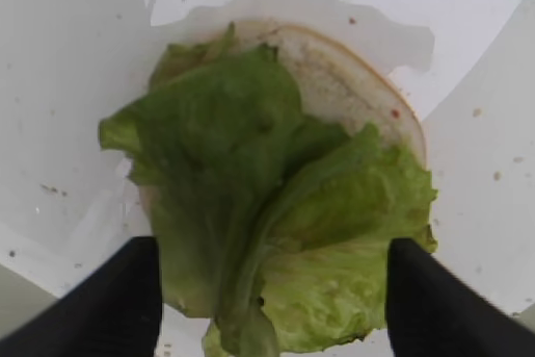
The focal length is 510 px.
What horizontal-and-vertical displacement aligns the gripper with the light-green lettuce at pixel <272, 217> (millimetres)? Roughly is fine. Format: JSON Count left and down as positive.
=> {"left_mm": 0, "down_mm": -8}
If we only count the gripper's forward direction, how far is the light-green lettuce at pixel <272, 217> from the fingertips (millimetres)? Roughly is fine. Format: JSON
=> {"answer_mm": 15}
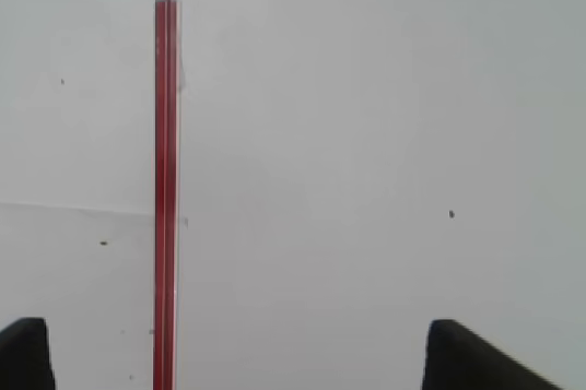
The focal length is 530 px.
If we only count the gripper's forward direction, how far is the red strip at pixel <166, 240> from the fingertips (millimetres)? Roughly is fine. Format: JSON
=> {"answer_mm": 157}
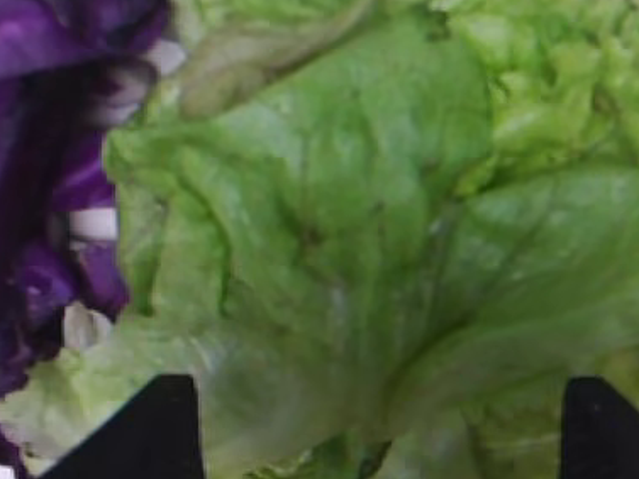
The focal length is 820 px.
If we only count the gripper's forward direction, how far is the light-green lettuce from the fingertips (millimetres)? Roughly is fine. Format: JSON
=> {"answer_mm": 15}
